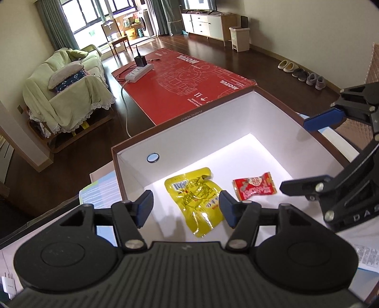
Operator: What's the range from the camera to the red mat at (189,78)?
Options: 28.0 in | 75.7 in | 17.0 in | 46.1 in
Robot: 28.0 in
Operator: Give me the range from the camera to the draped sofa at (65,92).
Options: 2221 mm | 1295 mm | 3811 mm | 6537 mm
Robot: 1295 mm
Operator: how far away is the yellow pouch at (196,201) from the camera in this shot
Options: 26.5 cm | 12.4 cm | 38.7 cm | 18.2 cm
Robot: 26.5 cm
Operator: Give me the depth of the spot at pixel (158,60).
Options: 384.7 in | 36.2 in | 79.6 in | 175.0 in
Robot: 36.2 in
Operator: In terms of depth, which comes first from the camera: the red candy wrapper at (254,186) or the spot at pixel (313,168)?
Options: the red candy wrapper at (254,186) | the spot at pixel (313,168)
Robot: the spot at pixel (313,168)
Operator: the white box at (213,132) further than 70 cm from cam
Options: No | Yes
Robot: No
